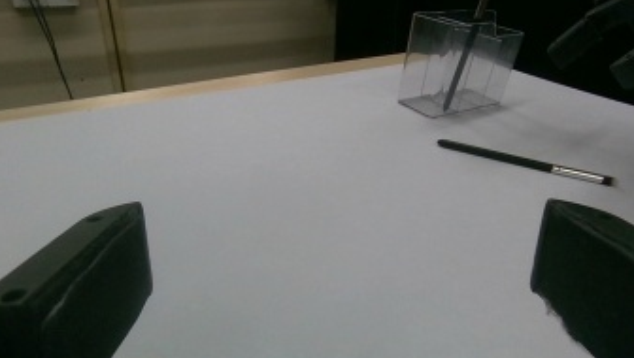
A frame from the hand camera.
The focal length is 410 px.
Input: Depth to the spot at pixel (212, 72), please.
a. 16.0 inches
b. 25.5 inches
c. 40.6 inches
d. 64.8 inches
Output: d
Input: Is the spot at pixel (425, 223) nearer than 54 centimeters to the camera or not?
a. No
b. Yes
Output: b
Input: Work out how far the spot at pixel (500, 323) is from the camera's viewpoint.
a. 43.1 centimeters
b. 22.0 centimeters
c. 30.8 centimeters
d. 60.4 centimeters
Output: b
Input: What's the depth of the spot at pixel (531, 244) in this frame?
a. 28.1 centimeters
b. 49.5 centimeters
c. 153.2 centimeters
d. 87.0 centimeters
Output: a
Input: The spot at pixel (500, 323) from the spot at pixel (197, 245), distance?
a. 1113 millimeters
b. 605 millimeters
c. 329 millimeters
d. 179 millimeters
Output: d
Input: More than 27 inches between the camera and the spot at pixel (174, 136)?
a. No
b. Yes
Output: a
